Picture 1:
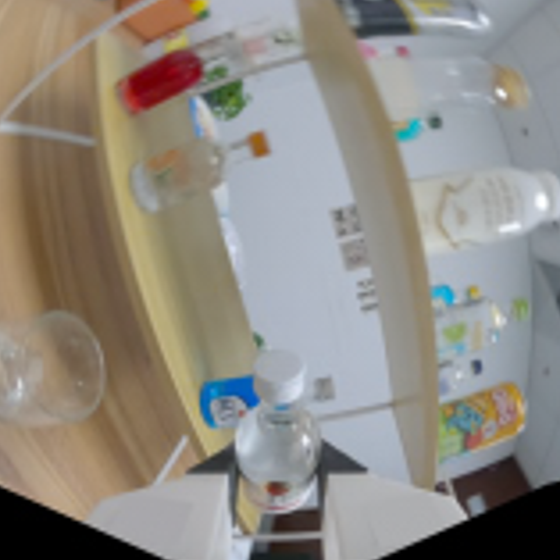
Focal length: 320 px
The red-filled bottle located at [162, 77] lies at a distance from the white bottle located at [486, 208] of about 24 cm.
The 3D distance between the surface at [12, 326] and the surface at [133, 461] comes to 27 cm.
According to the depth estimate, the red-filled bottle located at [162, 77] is 18 cm from the camera.
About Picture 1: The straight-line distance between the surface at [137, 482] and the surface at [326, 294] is 182 cm.
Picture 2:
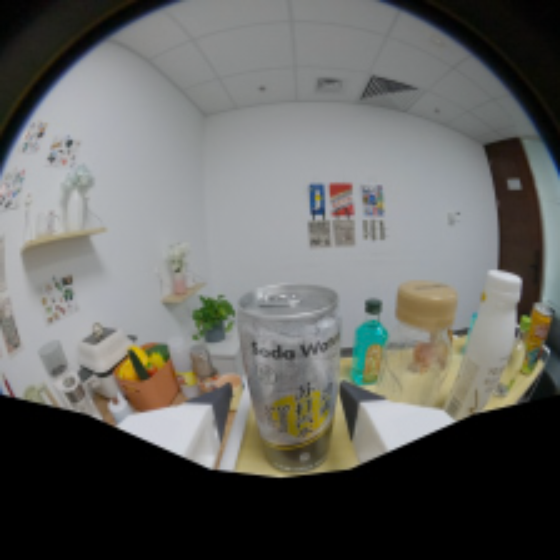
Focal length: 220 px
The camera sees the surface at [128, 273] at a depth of 90 cm.
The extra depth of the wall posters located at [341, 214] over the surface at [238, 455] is 165 cm.
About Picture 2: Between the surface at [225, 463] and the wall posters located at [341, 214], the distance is 191 cm.
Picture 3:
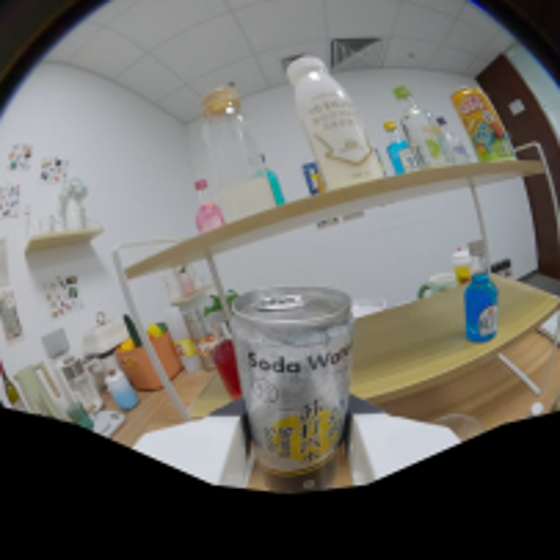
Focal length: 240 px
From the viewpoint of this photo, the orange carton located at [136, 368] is 60 cm away.
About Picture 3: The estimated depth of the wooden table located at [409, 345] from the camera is 23 cm.
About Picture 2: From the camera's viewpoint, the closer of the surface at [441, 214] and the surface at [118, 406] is the surface at [118, 406].
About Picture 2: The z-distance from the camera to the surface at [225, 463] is 11 cm.
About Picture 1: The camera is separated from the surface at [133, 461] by 30 cm.
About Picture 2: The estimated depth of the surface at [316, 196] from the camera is 177 cm.
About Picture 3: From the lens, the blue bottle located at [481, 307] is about 16 cm away.
